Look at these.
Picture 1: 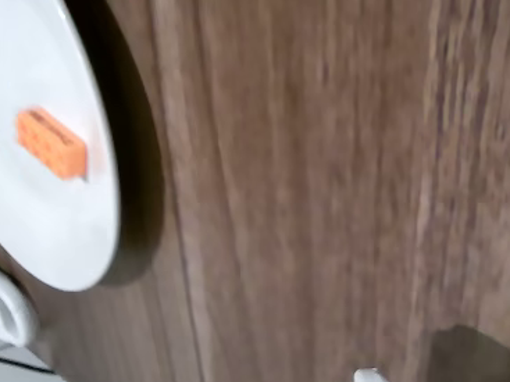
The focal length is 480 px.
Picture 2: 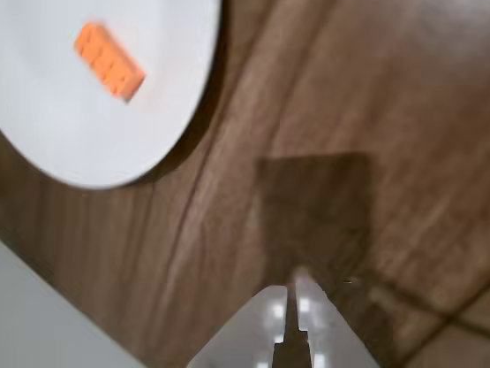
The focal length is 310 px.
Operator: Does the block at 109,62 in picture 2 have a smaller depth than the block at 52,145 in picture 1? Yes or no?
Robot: yes
